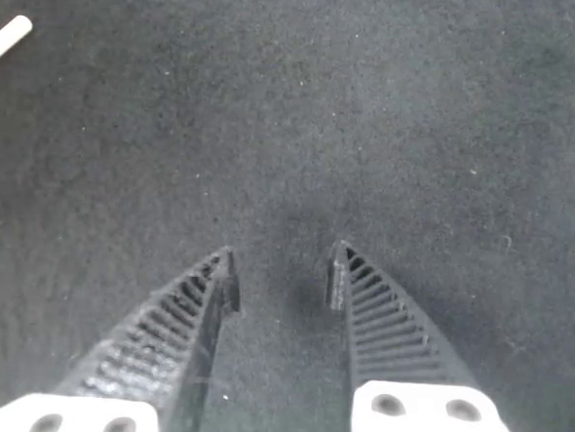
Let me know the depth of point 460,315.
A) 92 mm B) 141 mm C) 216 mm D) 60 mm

B

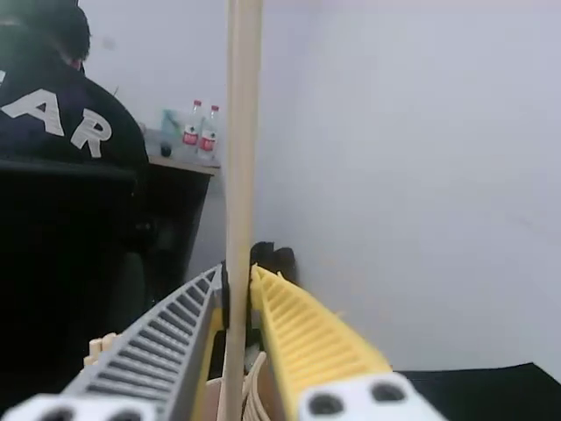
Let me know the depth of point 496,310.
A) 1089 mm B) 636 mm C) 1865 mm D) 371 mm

B

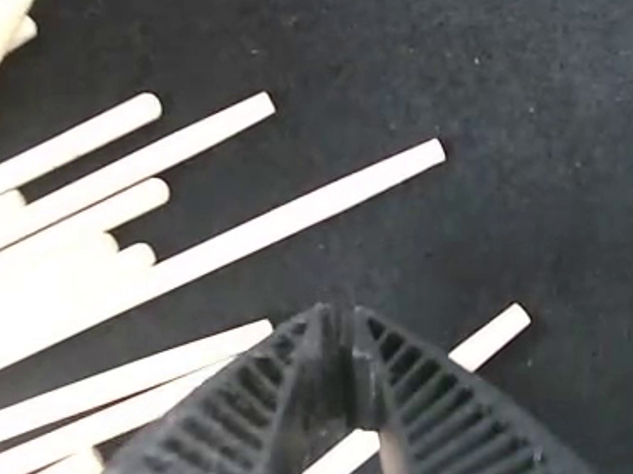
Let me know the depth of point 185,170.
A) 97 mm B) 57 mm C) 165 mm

C

